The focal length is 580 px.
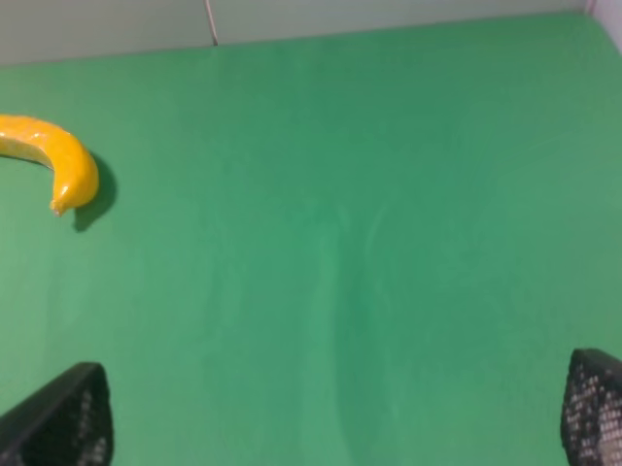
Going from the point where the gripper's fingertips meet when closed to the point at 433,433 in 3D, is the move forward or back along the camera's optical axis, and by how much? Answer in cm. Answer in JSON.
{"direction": "forward", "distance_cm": 23.8}

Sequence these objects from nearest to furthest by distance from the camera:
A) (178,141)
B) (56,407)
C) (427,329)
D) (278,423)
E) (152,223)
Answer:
(56,407), (278,423), (427,329), (152,223), (178,141)

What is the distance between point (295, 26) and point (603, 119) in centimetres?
31.6

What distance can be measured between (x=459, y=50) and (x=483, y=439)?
0.41 metres

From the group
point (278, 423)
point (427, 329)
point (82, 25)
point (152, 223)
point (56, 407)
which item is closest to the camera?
point (56, 407)

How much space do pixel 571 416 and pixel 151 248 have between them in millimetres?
388

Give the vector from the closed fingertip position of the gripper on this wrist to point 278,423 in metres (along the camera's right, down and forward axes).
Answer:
(-0.023, 0.085, 0.245)

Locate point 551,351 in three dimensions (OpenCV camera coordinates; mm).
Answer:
(160, 75, 389)

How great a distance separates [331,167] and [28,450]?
0.44 meters

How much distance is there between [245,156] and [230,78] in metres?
0.12

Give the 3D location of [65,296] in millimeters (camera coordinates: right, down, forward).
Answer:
(-179, 43, 434)

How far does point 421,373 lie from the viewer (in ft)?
1.26

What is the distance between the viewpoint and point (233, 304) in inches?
16.67

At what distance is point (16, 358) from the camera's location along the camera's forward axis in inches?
15.82

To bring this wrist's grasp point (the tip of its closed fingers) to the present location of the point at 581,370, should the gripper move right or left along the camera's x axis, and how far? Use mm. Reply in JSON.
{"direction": "right", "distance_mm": 46}

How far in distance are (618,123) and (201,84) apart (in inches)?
15.58

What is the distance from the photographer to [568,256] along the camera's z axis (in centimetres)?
43.9

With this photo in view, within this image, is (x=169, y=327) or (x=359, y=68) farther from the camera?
(x=359, y=68)

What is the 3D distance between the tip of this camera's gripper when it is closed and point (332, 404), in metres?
0.26

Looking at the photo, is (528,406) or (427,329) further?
(427,329)

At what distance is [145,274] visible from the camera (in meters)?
0.45

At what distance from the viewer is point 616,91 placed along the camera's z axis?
1.846 ft

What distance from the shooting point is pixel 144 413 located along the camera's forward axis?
0.37 metres

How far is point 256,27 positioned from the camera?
0.62m

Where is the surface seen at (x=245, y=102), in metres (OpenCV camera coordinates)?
(-0.062, -0.133, 0.576)

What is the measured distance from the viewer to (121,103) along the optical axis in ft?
1.91
